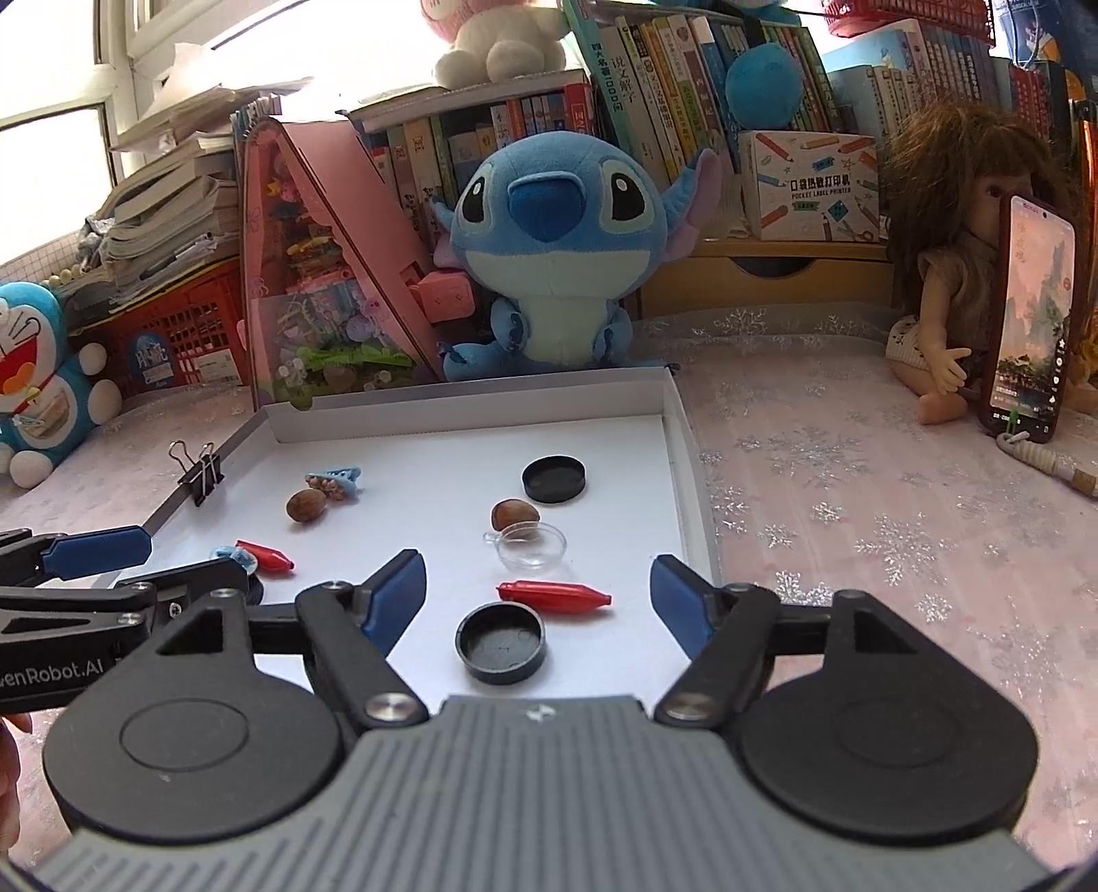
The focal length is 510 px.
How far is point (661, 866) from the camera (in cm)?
3.2
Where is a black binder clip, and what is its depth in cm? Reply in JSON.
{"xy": [204, 475], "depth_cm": 27.8}
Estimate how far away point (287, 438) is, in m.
0.358
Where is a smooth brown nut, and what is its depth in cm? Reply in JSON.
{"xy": [508, 512], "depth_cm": 23.6}
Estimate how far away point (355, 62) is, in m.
0.491
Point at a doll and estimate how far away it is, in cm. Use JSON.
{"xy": [939, 175], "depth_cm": 23.4}
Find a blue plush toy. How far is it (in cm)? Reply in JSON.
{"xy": [558, 224], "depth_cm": 28.7}
